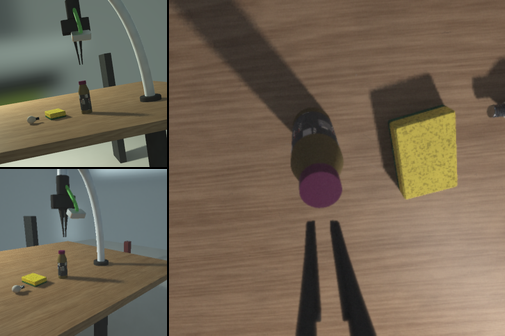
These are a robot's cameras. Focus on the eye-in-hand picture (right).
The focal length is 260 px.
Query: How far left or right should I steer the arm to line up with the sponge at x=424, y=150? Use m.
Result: Right 0.126 meters.
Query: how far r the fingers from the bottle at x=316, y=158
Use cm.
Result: Approximately 8.5 centimeters.
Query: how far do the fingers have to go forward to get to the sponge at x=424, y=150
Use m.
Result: Approximately 0.172 meters.
